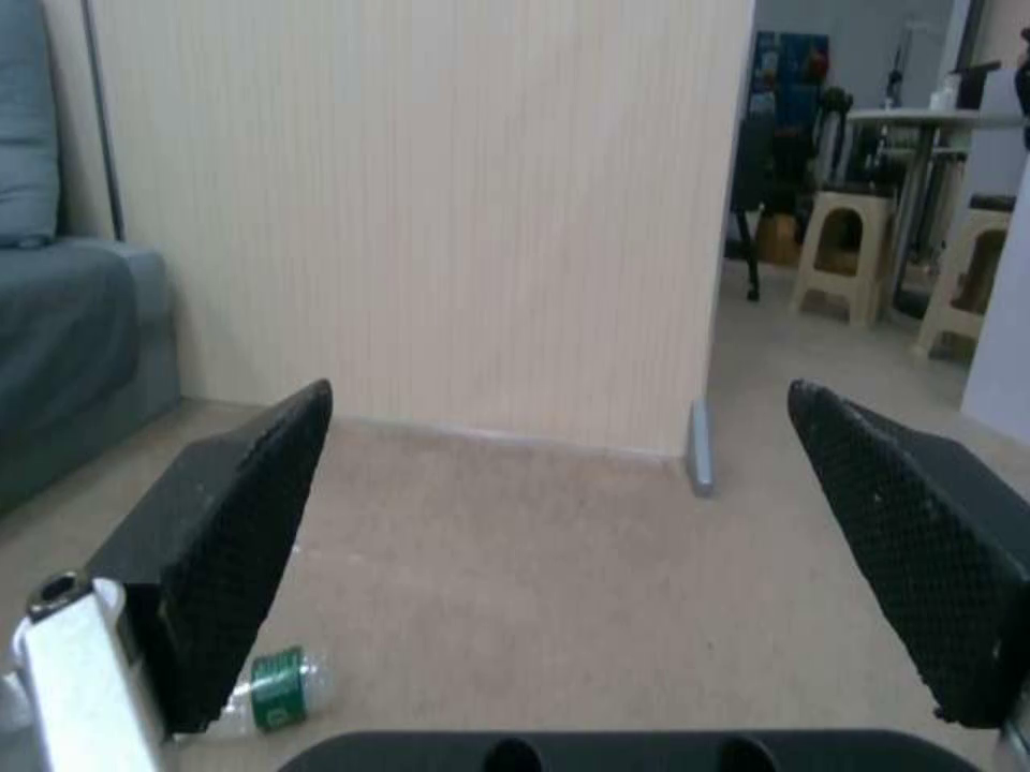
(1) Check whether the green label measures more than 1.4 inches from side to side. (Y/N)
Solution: Y
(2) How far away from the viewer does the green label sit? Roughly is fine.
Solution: 24 inches
